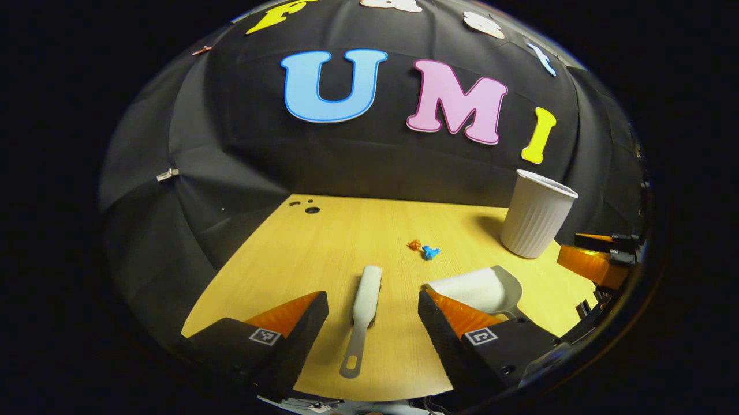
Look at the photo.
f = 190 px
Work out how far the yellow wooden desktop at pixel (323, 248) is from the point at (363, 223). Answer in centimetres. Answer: approx. 16.4 centimetres
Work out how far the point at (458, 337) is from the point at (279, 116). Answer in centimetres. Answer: approx. 67.2 centimetres
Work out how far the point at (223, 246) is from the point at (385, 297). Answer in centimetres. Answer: approx. 57.1 centimetres
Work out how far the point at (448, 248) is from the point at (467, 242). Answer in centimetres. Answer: approx. 7.9 centimetres
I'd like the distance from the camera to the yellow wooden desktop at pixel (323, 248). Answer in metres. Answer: approx. 0.440 metres
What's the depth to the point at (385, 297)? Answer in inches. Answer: approx. 12.5 inches
